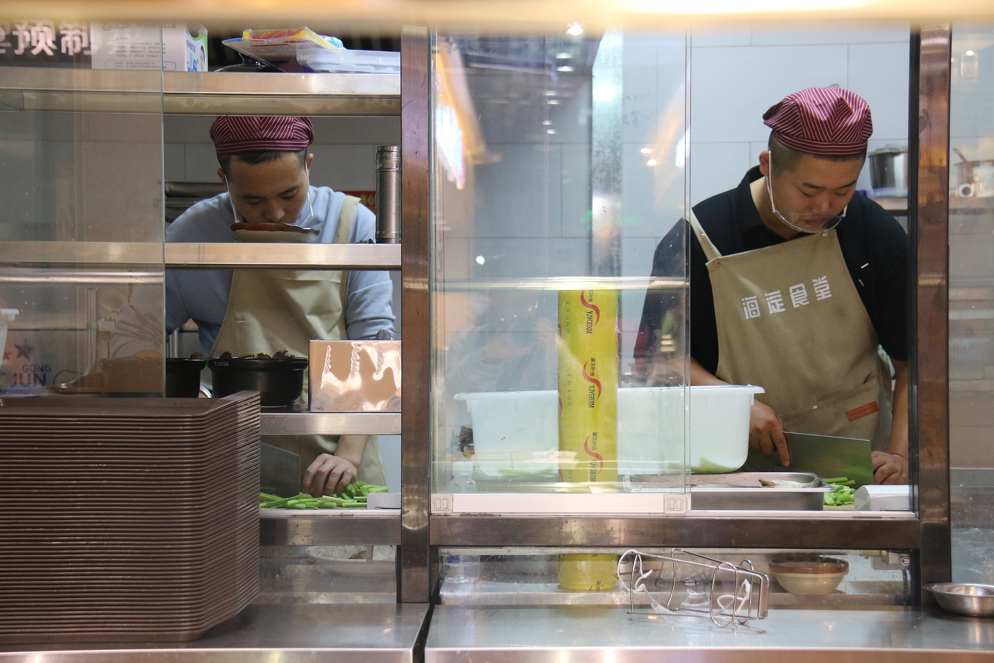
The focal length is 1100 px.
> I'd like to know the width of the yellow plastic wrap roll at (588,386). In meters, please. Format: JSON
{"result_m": 0.089}
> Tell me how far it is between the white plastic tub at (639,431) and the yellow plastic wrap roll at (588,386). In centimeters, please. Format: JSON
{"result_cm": 10.5}
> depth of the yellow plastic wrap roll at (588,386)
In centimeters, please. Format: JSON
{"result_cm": 170.8}
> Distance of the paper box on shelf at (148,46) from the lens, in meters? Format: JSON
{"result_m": 1.669}
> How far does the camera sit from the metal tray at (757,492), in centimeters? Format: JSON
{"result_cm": 172.6}
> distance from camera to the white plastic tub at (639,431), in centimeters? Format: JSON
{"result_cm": 171.0}
